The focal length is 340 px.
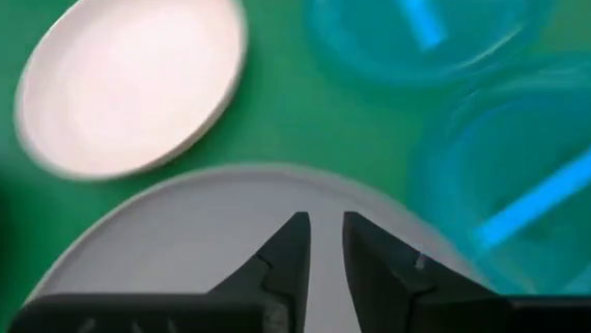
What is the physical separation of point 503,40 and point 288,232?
8.23 inches

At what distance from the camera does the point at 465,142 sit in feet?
0.654

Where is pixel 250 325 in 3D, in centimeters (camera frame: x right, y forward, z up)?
(-0.5, 3.6, -1.7)

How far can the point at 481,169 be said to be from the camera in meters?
0.191

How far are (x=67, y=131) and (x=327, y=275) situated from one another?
0.731 feet

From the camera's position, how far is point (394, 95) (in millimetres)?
220

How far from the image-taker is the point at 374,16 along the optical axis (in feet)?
0.805

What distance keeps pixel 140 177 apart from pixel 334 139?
0.139 m

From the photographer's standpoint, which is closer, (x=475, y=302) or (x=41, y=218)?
(x=475, y=302)

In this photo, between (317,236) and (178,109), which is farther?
(178,109)

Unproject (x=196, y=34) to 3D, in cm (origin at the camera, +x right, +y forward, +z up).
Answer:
(-7.9, 26.7, 10.5)

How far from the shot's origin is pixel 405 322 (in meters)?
0.061

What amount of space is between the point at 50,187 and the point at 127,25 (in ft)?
0.487

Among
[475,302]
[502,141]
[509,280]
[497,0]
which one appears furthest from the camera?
[497,0]

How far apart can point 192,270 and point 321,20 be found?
19.9 cm

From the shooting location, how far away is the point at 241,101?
24.3cm

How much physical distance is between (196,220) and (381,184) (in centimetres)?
11.7

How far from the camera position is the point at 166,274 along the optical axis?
8.00 inches

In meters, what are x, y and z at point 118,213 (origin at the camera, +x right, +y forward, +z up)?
(-0.118, 0.221, -0.031)

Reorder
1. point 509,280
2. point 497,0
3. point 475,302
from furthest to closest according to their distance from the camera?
1. point 497,0
2. point 509,280
3. point 475,302

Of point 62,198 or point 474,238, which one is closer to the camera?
point 474,238

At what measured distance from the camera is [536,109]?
7.75 inches

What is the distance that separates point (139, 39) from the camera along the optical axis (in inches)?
11.07
